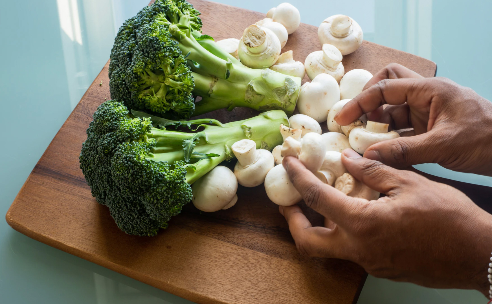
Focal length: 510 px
Can I get the width of the white mushroom at (318, 97)?
A: 8.2 cm
B: 4.2 cm
B: 4.2 cm
how big is the trimmed mushroom at (370, 136) lengthwise
A: 4.0 cm
B: 2.4 cm
A: 4.0 cm
The green broccoli floret at (159, 161): how long?
A: 8.0 cm
B: 16.9 cm
C: 35.8 cm
D: 75.8 cm
B: 16.9 cm
